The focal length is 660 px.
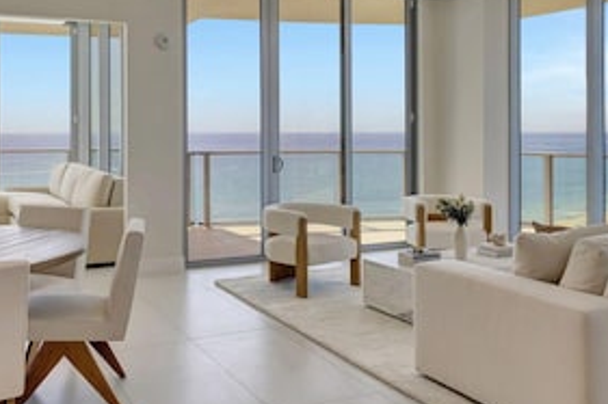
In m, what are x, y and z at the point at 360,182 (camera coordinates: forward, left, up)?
(7.17, -0.58, 0.24)

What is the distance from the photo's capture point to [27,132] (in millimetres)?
8316

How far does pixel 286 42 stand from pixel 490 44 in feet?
7.06

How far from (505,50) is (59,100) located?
214 inches

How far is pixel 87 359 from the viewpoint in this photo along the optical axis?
310 cm

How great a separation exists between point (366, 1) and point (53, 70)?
4.17 m

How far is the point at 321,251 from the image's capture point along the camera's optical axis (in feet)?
17.3

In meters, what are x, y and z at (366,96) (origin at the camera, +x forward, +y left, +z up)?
(7.10, -0.67, 1.16)

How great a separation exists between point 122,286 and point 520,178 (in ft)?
16.3

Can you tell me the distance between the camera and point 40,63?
27.0 feet

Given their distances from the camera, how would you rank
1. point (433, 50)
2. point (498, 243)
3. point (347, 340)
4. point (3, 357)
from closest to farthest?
point (3, 357) → point (347, 340) → point (498, 243) → point (433, 50)

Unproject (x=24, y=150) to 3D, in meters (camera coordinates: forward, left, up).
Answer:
(8.32, 3.62, 0.68)

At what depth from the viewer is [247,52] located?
21.1 ft

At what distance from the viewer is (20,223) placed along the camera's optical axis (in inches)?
157

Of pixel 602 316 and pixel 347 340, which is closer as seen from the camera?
pixel 602 316

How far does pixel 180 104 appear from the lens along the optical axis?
6.01 meters

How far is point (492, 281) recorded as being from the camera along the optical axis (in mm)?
3158

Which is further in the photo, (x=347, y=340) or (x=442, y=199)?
(x=442, y=199)

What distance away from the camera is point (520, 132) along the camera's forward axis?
689cm

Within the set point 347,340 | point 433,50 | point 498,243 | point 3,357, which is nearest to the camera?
point 3,357

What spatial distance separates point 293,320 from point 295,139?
2.61 metres

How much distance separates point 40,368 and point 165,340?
1.15 m

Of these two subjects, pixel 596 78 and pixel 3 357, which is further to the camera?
pixel 596 78
